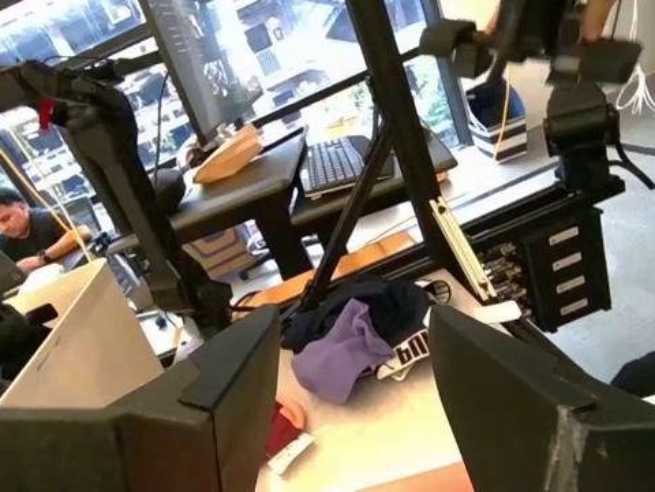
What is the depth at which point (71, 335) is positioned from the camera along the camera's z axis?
43.5 centimetres

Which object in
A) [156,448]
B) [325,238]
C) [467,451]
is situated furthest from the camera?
[325,238]

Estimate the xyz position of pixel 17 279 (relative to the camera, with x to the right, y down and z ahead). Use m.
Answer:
(-1.430, 0.154, 1.938)

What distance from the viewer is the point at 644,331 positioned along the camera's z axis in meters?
1.538

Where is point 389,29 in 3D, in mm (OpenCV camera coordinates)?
(71, -248, 512)

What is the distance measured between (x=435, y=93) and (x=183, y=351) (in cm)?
319.0

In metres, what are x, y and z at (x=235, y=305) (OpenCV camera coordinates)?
(-0.164, 0.105, 0.774)

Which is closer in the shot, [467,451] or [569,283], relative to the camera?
[467,451]

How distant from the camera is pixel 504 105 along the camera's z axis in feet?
9.978

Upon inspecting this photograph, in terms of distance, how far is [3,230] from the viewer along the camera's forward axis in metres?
2.170

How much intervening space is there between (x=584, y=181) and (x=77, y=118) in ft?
2.276

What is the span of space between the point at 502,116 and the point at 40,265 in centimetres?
290.9

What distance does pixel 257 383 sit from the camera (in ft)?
0.270

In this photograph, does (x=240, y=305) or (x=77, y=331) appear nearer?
(x=77, y=331)

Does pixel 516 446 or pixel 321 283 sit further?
pixel 321 283

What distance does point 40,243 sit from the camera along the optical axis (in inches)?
86.08

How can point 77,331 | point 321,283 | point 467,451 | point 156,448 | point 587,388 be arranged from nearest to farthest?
point 156,448
point 587,388
point 467,451
point 77,331
point 321,283

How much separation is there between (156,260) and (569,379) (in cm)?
58.8

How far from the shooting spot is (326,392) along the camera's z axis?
479mm

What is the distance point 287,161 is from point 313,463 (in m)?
0.722

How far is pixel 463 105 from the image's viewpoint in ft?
10.863

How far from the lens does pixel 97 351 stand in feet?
1.554

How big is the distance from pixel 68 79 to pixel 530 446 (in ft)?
1.896
